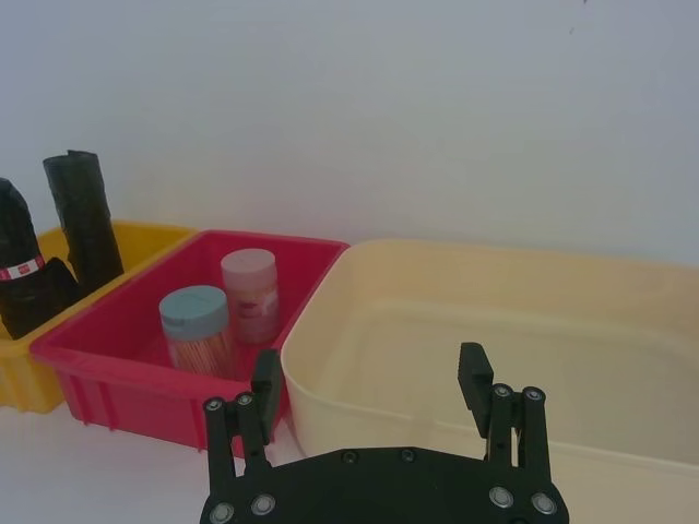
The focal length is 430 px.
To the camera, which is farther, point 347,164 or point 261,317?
point 347,164

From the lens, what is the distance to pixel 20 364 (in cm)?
29.5

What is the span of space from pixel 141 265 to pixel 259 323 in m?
0.12

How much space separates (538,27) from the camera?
345mm

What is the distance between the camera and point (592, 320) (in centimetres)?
37.3

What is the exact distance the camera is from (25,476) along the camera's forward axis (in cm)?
27.7

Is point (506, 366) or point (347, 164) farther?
point (347, 164)

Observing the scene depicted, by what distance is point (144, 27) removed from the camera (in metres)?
0.45

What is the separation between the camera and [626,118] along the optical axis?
35.2 centimetres

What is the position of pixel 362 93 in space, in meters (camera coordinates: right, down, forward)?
(0.016, -0.162, 0.411)

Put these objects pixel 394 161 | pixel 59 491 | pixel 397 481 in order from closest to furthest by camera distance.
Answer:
1. pixel 397 481
2. pixel 59 491
3. pixel 394 161

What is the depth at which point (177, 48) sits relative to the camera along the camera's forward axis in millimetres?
453

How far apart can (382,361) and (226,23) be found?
0.36m

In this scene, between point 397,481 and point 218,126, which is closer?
point 397,481

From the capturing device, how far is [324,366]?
0.33 metres

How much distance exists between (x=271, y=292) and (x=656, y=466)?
26.6cm

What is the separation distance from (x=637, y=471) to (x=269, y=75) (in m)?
0.42

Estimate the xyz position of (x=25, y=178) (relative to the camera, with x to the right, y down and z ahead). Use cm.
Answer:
(-44.2, -11.6, 58.8)

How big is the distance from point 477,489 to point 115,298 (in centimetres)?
32.4

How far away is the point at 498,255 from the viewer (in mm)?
383

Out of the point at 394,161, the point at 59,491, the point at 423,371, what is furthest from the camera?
the point at 394,161

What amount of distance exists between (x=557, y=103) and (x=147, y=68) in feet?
1.38

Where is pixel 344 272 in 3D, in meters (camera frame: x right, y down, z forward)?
(-0.001, 0.009, 0.372)
